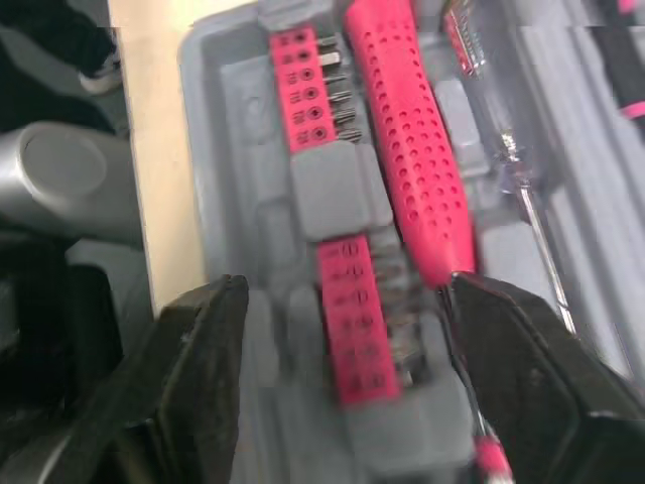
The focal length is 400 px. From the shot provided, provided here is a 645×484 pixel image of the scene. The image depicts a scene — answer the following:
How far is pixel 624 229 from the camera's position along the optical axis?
11.3 centimetres

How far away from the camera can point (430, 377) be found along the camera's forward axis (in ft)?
0.384

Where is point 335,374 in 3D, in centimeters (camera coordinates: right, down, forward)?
(0.3, 3.9, 11.8)

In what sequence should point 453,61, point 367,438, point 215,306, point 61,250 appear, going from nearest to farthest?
point 215,306 < point 367,438 < point 453,61 < point 61,250

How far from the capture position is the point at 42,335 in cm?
23.8

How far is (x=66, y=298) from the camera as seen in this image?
268 mm

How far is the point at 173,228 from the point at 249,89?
0.197 ft

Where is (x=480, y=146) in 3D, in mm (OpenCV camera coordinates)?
(52, -32, 132)

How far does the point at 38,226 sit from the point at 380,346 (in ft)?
0.901

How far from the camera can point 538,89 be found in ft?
0.407

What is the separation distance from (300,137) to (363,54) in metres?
0.037

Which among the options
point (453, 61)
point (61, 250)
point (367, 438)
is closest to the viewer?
point (367, 438)

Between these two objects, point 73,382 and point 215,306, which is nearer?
point 215,306

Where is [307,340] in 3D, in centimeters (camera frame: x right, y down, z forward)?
(-0.5, 3.0, 12.4)

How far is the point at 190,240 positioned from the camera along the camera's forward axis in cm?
14.8

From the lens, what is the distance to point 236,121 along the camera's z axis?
0.149 m

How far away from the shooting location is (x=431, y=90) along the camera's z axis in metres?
0.137

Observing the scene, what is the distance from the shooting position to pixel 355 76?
14.3 centimetres

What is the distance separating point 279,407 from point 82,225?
255mm

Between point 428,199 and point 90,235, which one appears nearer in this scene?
point 428,199

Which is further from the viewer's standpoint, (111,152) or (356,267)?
(111,152)

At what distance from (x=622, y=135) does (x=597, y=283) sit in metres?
0.047
